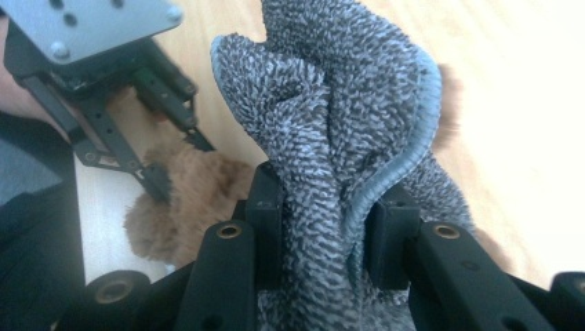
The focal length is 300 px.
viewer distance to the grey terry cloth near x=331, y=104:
8.7 centimetres
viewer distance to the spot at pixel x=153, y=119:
27.7 centimetres
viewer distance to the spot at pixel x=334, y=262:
7.3 centimetres
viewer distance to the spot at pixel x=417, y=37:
32.0 centimetres
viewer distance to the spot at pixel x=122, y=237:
24.0 centimetres
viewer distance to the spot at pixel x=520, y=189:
26.4 centimetres
